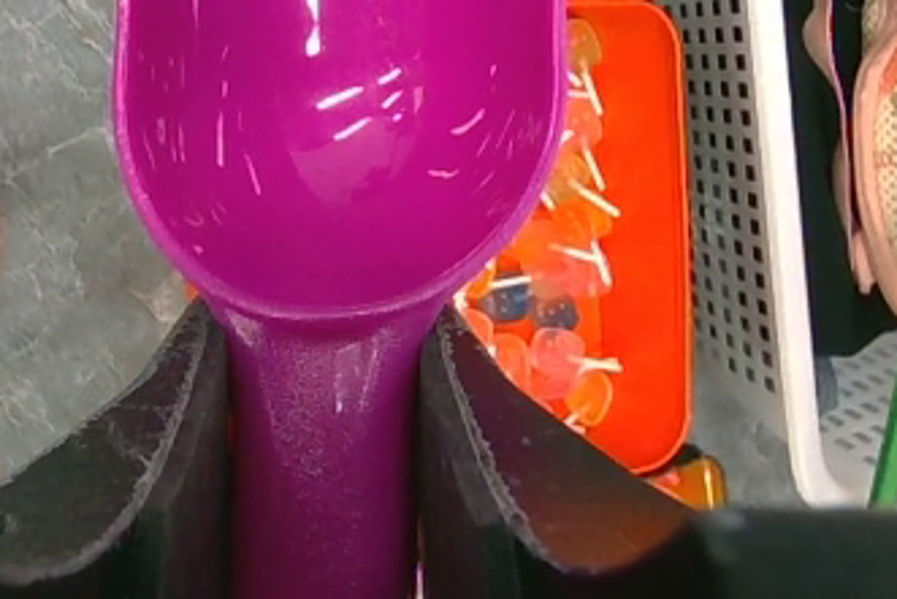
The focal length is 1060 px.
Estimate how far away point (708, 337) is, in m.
0.450
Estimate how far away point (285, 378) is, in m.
0.124
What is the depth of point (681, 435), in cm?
41.3
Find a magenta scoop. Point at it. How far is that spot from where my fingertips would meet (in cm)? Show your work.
Where the fingertips would meet: at (328, 324), depth: about 14.9 cm
Magenta scoop: at (337, 85), depth: about 14.5 cm
Forward = object depth - fingertip depth = 14.5 - 14.9 = -0.4 cm
Right of the fingertips: about 0.1 cm
Down from the fingertips: about -3.3 cm
Distance = sqrt(forward^2 + right^2 + down^2) = sqrt((-0.4)^2 + 0.1^2 + (-3.3)^2) = 3.3 cm
